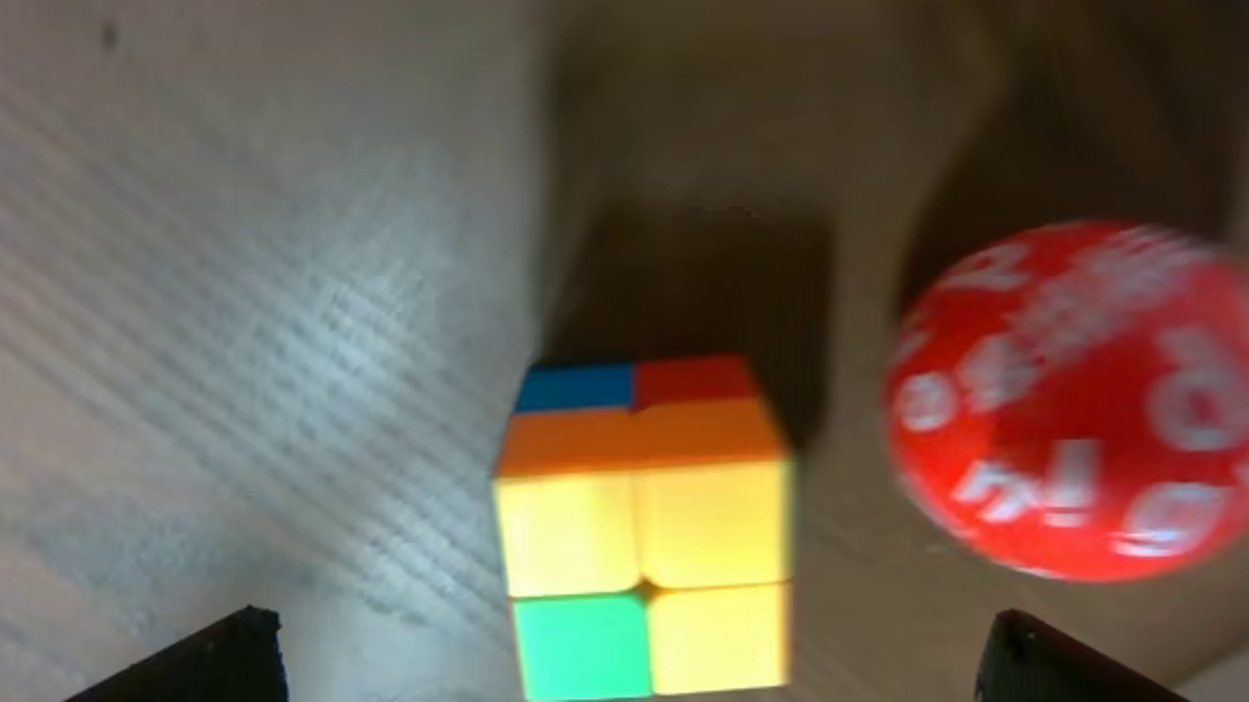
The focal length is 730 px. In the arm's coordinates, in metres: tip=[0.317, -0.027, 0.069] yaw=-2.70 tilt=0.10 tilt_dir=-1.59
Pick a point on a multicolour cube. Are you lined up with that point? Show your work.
Multicolour cube: pixel (646, 463)
Spot straight below the gripper: (605, 527)
Offset right in the picture ≈ 0.006 m
Offset up in the picture ≈ 0.011 m
Picture right, in the arm's axes = (cos(yaw), sin(yaw)) = (cos(-2.70), sin(-2.70)) = (-0.904, -0.427)
Picture up, in the arm's axes = (-sin(yaw), cos(yaw)) = (0.427, -0.904)
Move = offset right * picture right + offset up * picture up = 0.006 * (-0.904, -0.427) + 0.011 * (0.427, -0.904) = (-0.001, -0.013) m
Target = tip + move = (0.317, -0.027) + (-0.001, -0.013) = (0.316, -0.040) m
Distance to move = sqrt((-0.001)^2 + (-0.013)^2) = 0.013 m
Lined up (within 0.02 m)? 0.013 < 0.02, so yes
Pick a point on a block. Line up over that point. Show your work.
Block: pixel (581, 635)
Spot straight below the gripper: (605, 527)
Offset right in the picture ≈ -0.005 m
Offset up in the picture ≈ -0.023 m
Picture right, in the arm's axes = (cos(yaw), sin(yaw)) = (cos(-2.70), sin(-2.70)) = (-0.904, -0.427)
Picture up, in the arm's axes = (-sin(yaw), cos(yaw)) = (0.427, -0.904)
Move = offset right * picture right + offset up * picture up = -0.005 * (-0.904, -0.427) + (-0.023) * (0.427, -0.904) = (-0.005, 0.023) m
Target = tip + move = (0.317, -0.027) + (-0.005, 0.023) = (0.312, -0.004) m
Distance to move = sqrt((-0.005)^2 + 0.023^2) = 0.024 m
Already lined up (within 0.02 m)? 0.024 >= 0.02, so no
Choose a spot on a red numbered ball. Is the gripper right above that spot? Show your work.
Red numbered ball: pixel (1090, 395)
Spot straight below the gripper: (605, 527)
Offset right in the picture ≈ 0.071 m
Offset up in the picture ≈ 0.027 m
Picture right, in the arm's axes = (cos(yaw), sin(yaw)) = (cos(-2.70), sin(-2.70)) = (-0.904, -0.427)
Picture up, in the arm's axes = (-sin(yaw), cos(yaw)) = (0.427, -0.904)
Move = offset right * picture right + offset up * picture up = 0.071 * (-0.904, -0.427) + 0.027 * (0.427, -0.904) = (-0.053, -0.055) m
Target = tip + move = (0.317, -0.027) + (-0.053, -0.055) = (0.264, -0.082) m
Distance to move = sqrt((-0.053)^2 + (-0.055)^2) = 0.076 m
Lined up (within 0.02 m)? 0.076 >= 0.02, so no
